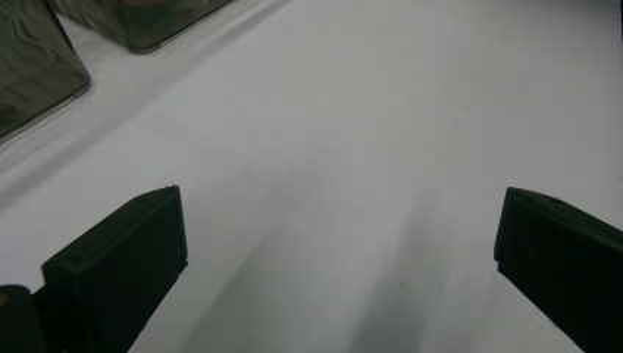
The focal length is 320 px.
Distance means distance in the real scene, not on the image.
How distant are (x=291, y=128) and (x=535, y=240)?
4.50 inches

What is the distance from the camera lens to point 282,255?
122mm

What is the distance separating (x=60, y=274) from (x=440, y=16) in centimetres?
27.6

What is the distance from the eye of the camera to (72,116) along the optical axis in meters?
0.15

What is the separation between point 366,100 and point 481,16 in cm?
15.1

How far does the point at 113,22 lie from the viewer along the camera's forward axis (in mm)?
175

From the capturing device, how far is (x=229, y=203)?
13.3 centimetres

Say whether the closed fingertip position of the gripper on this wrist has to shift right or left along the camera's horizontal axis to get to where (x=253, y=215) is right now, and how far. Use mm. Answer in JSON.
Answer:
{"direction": "left", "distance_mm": 34}

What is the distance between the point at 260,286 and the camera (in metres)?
0.12

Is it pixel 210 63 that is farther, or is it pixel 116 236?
pixel 210 63

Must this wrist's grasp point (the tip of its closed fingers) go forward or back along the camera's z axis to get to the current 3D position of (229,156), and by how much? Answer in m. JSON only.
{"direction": "forward", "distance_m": 0.035}

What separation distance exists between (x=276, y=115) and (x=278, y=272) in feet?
0.27

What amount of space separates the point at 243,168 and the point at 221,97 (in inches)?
1.95

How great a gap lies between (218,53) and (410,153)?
128 mm

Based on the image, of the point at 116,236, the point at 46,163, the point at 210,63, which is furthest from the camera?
the point at 210,63

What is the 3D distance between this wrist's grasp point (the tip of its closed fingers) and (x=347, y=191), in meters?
0.03

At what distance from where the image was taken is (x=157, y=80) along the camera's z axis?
17.4cm

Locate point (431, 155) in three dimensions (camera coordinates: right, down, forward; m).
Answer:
(0.061, -0.010, 0.159)

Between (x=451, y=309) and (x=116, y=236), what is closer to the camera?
(x=116, y=236)

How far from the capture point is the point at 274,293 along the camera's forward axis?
114 mm

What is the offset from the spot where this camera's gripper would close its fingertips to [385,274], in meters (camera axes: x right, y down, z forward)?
(0.018, 0.031, 0.009)

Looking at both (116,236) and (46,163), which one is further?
(46,163)

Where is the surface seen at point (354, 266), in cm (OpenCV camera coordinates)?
(1.7, 3.5, 12.2)

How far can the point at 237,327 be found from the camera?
10.6 centimetres

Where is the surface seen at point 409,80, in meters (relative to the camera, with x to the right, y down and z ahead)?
(0.060, -0.058, 0.194)

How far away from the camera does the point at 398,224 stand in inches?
5.29

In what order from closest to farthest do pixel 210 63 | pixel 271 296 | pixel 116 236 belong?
pixel 116 236
pixel 271 296
pixel 210 63
